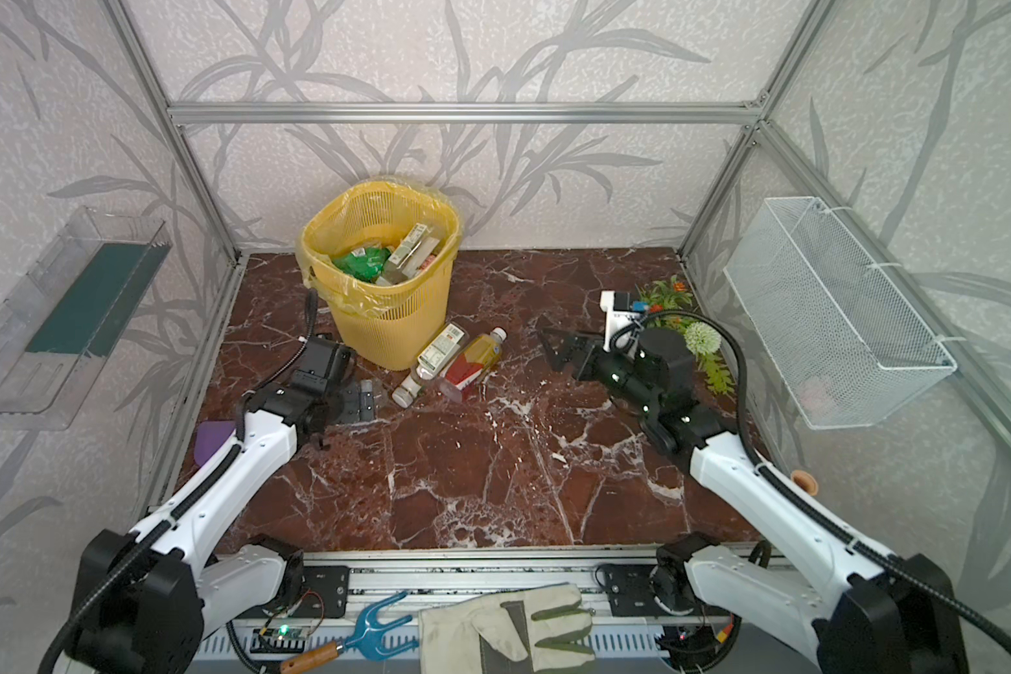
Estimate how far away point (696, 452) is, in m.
0.559
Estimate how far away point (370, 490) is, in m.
0.855
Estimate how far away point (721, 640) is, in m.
0.706
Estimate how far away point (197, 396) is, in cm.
99.8
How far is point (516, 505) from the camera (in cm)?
84.1
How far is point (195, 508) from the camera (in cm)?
44.9
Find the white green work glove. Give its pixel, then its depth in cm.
(507, 636), 70.5 cm
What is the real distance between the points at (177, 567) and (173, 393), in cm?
71.2
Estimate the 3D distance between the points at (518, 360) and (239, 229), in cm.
76.9
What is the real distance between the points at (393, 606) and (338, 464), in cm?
25.2
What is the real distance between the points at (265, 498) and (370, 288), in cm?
43.2
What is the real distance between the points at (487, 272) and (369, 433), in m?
0.489
